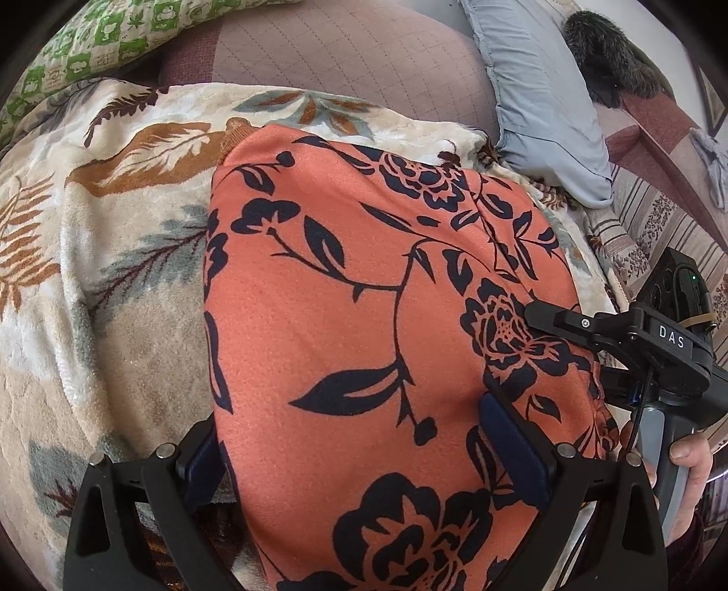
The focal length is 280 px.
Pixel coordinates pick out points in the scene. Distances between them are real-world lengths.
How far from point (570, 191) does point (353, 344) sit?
465 millimetres

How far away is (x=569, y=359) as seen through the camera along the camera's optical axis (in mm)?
116

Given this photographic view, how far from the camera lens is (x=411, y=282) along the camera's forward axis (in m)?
0.103

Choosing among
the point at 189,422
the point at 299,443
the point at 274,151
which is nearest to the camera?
the point at 299,443

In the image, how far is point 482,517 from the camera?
76mm

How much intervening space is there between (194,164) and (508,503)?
10.81 inches

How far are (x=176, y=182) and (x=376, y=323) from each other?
0.582 ft

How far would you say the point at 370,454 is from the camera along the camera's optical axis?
0.071m

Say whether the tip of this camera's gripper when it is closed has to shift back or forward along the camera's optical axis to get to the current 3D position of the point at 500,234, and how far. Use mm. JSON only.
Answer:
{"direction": "forward", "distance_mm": 29}

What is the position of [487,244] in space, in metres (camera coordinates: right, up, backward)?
(0.076, 0.042, -0.155)

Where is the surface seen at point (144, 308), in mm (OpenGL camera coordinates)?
(-109, 2, -108)

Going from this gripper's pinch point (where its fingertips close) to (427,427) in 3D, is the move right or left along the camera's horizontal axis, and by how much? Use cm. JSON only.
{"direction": "right", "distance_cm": 2.1}

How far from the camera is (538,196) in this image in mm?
346

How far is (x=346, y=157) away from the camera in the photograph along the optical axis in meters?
0.144

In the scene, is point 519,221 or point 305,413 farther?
point 519,221

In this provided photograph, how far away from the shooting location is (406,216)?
0.454 feet

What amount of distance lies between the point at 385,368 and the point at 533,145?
39.8 centimetres

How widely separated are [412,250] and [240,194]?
7.9 centimetres

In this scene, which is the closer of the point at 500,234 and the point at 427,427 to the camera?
the point at 427,427

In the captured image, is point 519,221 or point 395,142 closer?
point 519,221

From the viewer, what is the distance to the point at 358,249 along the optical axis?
103 mm

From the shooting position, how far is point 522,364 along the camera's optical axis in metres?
0.113

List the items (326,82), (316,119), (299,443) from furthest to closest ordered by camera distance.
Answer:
(326,82) > (316,119) > (299,443)

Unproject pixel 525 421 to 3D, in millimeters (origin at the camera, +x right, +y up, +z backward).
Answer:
(55, -37, -77)

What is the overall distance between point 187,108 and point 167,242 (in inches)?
7.86

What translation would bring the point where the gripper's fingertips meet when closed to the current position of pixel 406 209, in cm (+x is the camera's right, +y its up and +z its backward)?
(2.4, 9.2, -1.5)

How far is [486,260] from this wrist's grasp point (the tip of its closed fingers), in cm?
9.9
